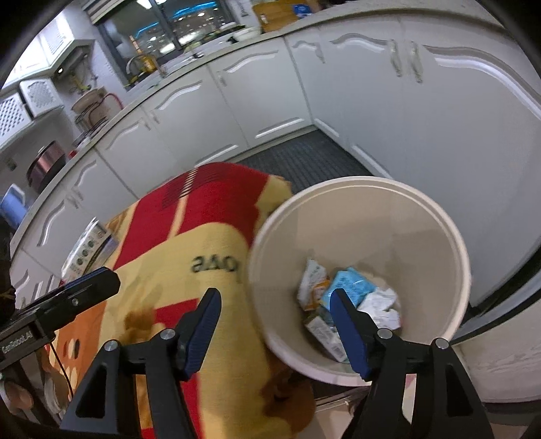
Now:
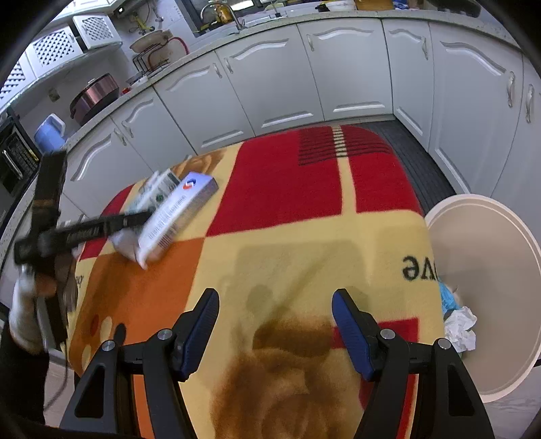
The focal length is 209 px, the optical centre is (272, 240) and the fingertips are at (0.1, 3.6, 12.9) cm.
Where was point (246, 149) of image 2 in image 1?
[139, 205]
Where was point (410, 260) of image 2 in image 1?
[199, 259]
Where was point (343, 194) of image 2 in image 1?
[172, 225]
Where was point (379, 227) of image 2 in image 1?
[184, 242]
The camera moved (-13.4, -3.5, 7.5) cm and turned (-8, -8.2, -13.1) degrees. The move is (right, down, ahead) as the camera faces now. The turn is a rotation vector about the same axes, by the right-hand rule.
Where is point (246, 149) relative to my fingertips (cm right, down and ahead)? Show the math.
In image 1: (139, 205)
Lens distortion: too large to triangulate
Estimated depth: about 25.9 cm
Right of the camera: about -3.5 cm
Down from the camera: about -12.1 cm
Offset = (right, down, depth) - fingertips = (-3.5, -12.1, 25.9) - (0.1, 3.6, 12.9) = (-3.6, -15.7, 13.0) cm
Between the fingers? no
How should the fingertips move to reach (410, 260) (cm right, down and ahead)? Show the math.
In image 1: (199, 259)
Lens distortion: too large to triangulate
Estimated depth: about 11.8 cm
Right of the camera: about 9.3 cm
Down from the camera: about 1.4 cm
Offset = (right, down, depth) - fingertips = (9.3, 1.4, 11.8) - (0.1, 3.6, 12.9) = (9.2, -2.2, -1.1) cm
Between the fingers? no
